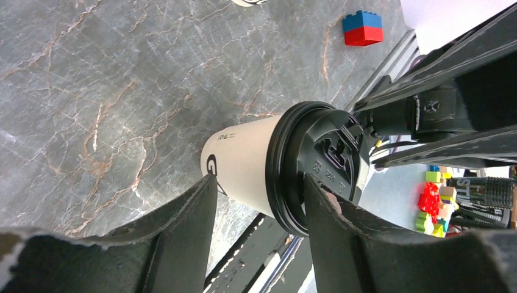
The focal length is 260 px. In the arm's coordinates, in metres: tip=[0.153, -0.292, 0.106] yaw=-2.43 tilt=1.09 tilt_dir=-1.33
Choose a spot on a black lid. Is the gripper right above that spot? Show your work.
Black lid: pixel (316, 137)
Going straight down, the gripper lands at: (259, 180)
Offset right in the picture ≈ 0.026 m
Offset up in the picture ≈ 0.024 m
Picture right, in the arm's axes = (cos(yaw), sin(yaw)) = (cos(-2.43), sin(-2.43)) = (-0.757, -0.653)
Picture up, in the arm's axes = (-sin(yaw), cos(yaw)) = (0.653, -0.757)
Move = offset right × picture right + offset up × picture up = 0.026 × (-0.757, -0.653) + 0.024 × (0.653, -0.757) = (-0.004, -0.035) m
Goal = tip + move = (0.153, -0.292) + (-0.004, -0.035) = (0.149, -0.327) m
Length of the move = √((-0.004)² + (-0.035)²) = 0.035 m
Lined up (within 0.02 m)? 0.035 ≥ 0.02, so no
